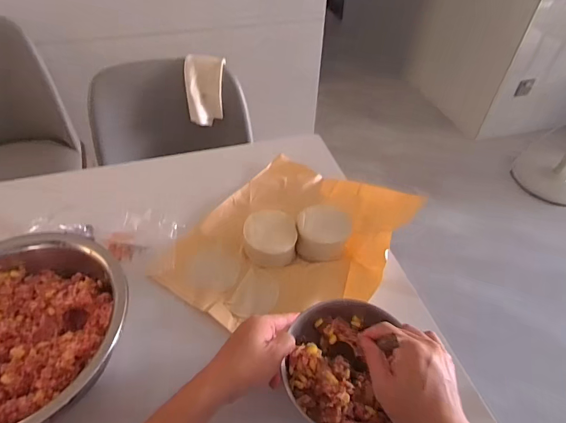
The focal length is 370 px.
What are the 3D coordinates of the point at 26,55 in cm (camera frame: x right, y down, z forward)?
(-79.7, -48.3, 113.6)

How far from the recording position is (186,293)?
0.56 meters

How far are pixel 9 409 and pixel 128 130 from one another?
0.69 metres

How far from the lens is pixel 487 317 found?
1.60 metres

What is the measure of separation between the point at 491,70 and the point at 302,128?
1.03 m

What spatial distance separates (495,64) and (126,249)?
1.97 metres

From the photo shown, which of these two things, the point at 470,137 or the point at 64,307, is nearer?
the point at 64,307

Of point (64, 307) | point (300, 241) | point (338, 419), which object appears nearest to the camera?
point (338, 419)

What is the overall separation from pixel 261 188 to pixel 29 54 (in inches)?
37.44

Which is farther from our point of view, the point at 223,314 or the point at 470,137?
the point at 470,137

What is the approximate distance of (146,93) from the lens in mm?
919

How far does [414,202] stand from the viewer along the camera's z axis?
23.53 inches

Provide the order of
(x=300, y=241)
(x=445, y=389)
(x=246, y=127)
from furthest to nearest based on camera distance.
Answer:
1. (x=246, y=127)
2. (x=300, y=241)
3. (x=445, y=389)

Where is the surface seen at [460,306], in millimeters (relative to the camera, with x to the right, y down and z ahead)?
(824, 442, 1698)

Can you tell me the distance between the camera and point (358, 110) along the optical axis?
2814 mm

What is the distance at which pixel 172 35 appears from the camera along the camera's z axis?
1525 mm

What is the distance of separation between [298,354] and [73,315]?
12.68 inches

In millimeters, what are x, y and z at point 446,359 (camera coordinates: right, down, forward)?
(169, 153, 379)

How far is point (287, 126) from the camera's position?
1761 mm

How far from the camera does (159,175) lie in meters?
0.83

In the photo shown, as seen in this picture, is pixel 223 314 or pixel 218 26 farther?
pixel 218 26

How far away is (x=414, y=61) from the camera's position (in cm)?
257.5

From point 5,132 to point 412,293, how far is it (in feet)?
4.59
